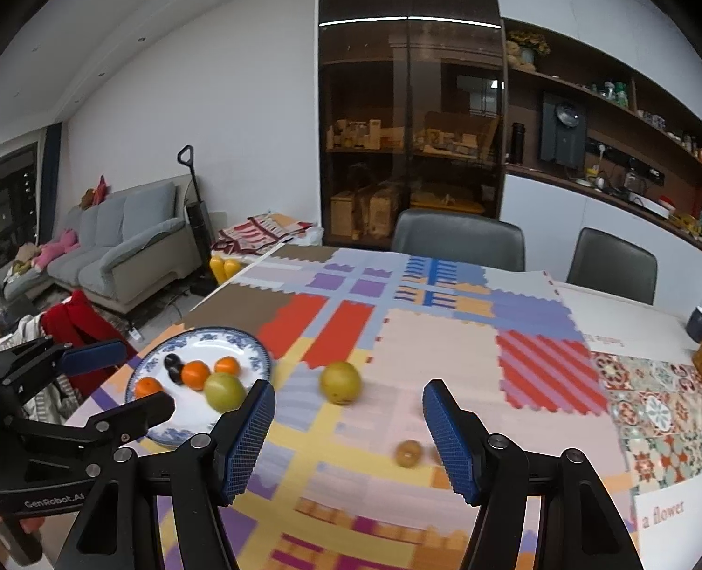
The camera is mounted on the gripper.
estimated 3D distance, the loose yellow pear at (x=341, y=382) to the surface at (x=240, y=197): 1858 millimetres
real distance the surface at (x=417, y=92) to the sofa at (x=126, y=247): 1805 millimetres
the loose yellow pear at (x=341, y=382) depth estimate: 294 millimetres
line length the green pear at (x=224, y=392) to the blue-and-white plate at (x=247, y=347): 115 millimetres
